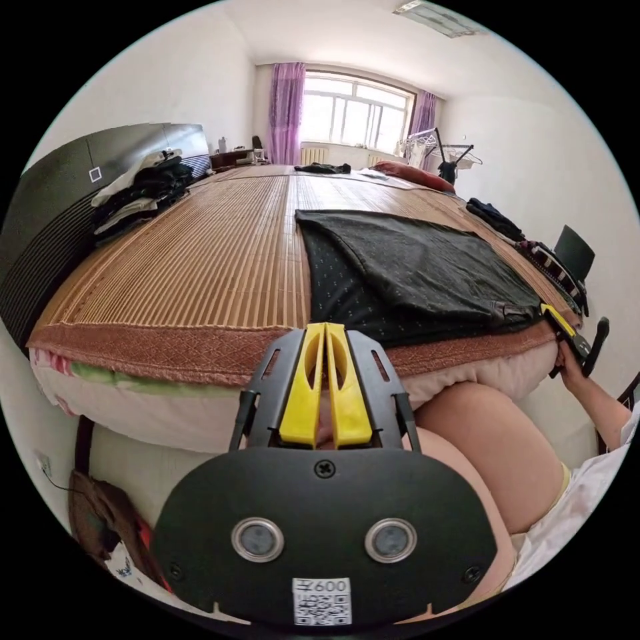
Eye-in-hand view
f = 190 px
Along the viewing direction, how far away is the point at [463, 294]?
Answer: 36 centimeters.
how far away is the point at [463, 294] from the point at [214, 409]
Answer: 53 centimeters.
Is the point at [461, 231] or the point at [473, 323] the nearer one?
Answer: The point at [473, 323].
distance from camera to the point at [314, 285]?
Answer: 34 centimeters.
